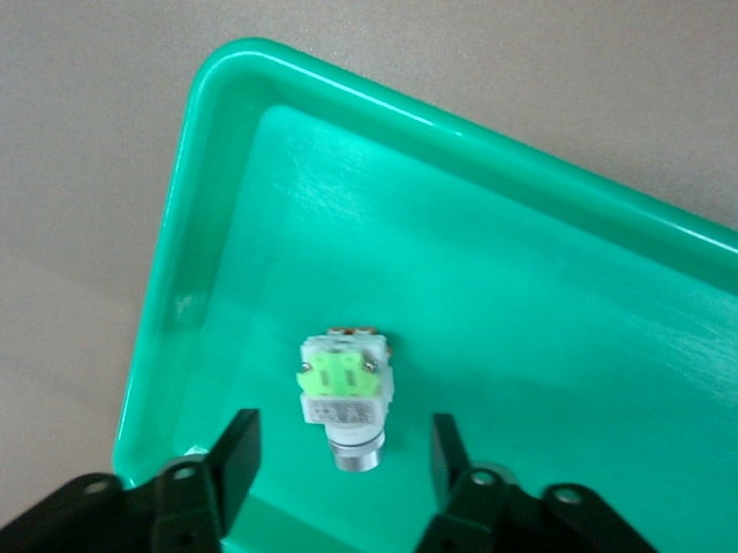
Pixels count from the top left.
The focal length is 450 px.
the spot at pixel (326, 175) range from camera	7.8 inches.
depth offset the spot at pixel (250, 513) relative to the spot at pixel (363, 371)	2.6 inches.
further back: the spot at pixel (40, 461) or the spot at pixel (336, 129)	The spot at pixel (40, 461).
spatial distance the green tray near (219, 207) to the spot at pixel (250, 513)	6.9 inches.
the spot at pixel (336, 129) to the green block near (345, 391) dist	4.4 inches.
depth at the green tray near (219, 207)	8.1 inches.
